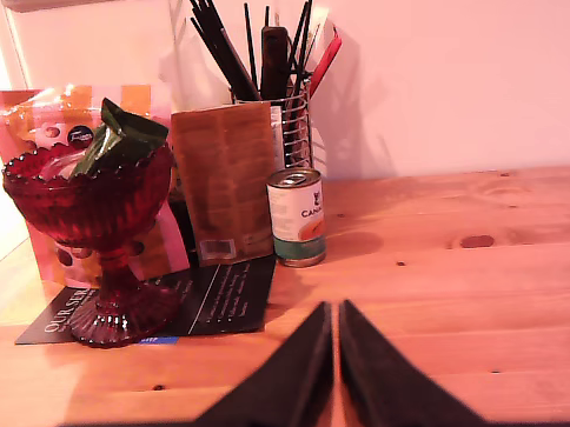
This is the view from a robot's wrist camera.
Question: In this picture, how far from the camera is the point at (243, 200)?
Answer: 50.7 cm

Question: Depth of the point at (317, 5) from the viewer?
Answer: 65.4 cm

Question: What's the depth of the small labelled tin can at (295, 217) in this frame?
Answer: 50.2 cm

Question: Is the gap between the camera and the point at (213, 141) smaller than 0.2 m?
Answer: No

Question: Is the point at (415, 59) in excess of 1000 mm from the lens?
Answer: No

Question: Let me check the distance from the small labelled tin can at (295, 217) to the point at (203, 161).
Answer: 9.9 cm

